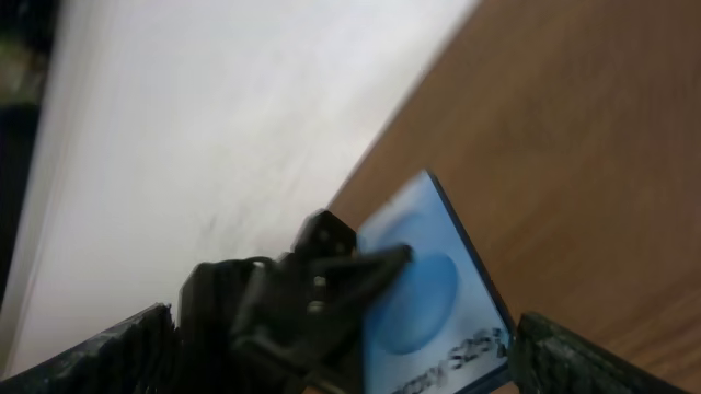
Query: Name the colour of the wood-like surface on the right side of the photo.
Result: Brown.
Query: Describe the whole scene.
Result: A light blue, box-like object with a darker blue rounded shape and dark lettering on its face is near the bottom centre, between dark gripper parts. Behind it, a brown wood-like surface fills the right side and a blurry white area fills much of the left. The view is tilted, and there is a dark patch in the top left corner.
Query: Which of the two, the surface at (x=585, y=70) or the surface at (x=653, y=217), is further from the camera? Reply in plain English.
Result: That would be the surface at (x=585, y=70).
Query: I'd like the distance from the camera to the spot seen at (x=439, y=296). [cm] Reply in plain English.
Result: The depth is 17.0cm.
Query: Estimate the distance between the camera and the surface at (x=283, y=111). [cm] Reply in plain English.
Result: The depth is 47.4cm.
